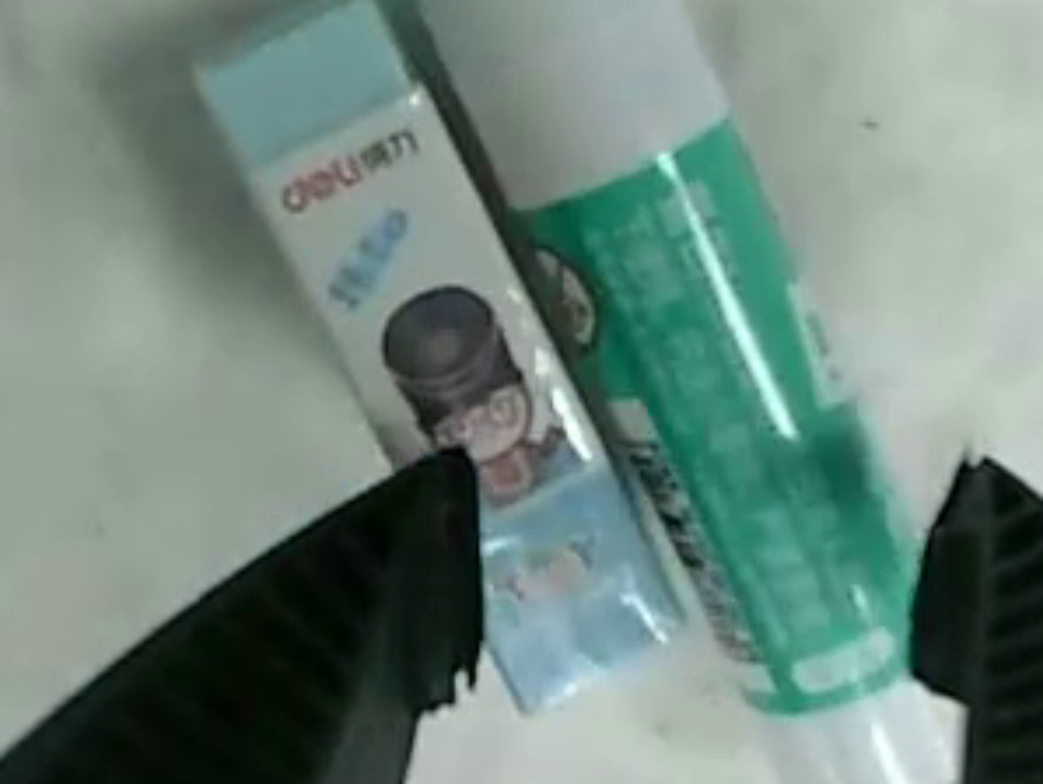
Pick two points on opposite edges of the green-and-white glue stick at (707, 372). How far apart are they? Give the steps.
True size ≈ 2.1 cm
Edges: (611, 413), (817, 326)
Size in the image = √((817 - 611)² + (413 - 326)²) = 224 px
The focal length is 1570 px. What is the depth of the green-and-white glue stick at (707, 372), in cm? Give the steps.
Distance = focal length × true size / size in the image = 1570 × 2.1 / 224 = 14.7 cm
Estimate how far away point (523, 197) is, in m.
0.148
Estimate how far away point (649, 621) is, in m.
0.154
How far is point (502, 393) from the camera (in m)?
0.146
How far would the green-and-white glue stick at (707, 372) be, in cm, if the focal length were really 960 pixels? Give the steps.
Distance = focal length × true size / size in the image = 960 × 2.1 / 224 = 9.0 cm
